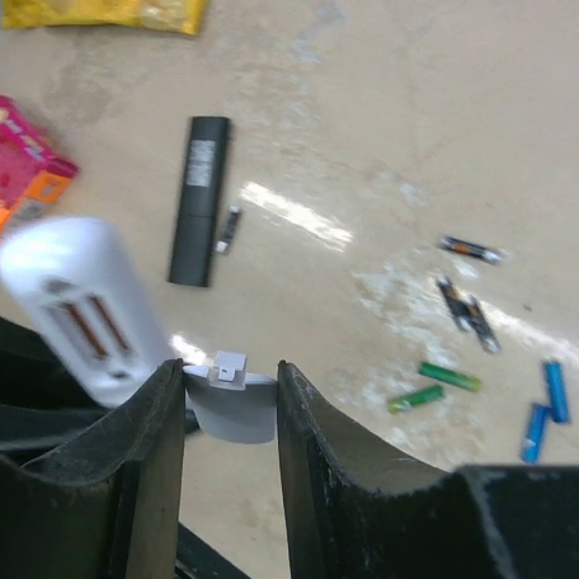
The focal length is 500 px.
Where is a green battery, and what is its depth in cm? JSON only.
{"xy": [446, 375], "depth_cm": 37.1}
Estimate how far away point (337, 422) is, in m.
0.097
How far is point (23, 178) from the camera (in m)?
0.477
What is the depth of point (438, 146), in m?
0.388
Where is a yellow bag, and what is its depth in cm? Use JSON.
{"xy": [166, 19], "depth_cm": 45.3}
